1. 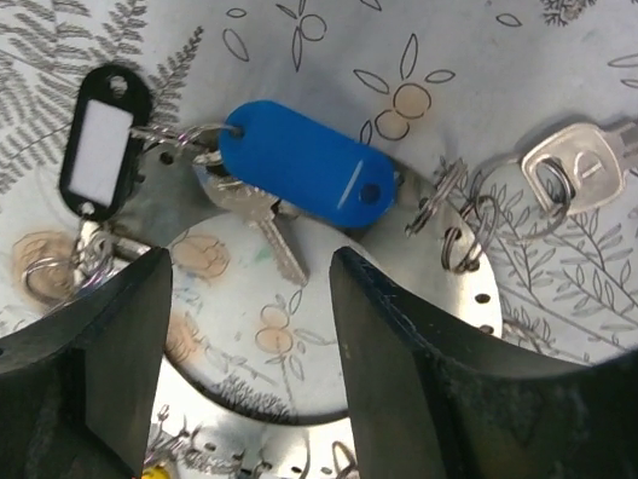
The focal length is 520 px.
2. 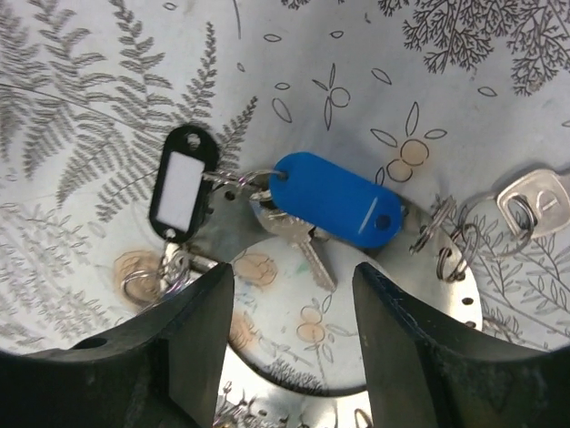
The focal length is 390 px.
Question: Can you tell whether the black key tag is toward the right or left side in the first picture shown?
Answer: left

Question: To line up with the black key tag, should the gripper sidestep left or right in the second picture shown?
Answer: left

